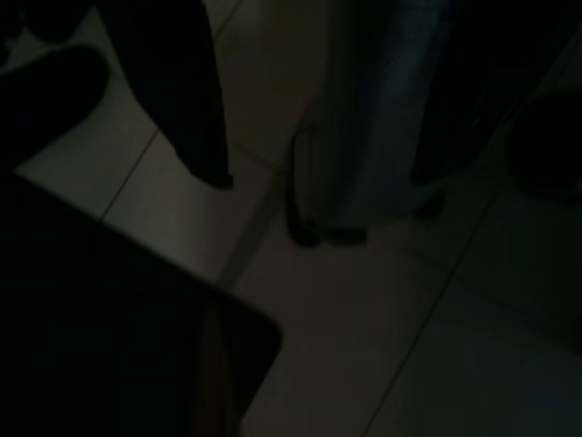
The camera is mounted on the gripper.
The camera depth at the surface at x=432, y=319 is 62.7 cm.
As the crow flies, the surface at x=143, y=174 to the surface at x=373, y=273 is 43.1 cm.
The surface at x=143, y=174 sits 61.9 cm from the camera.
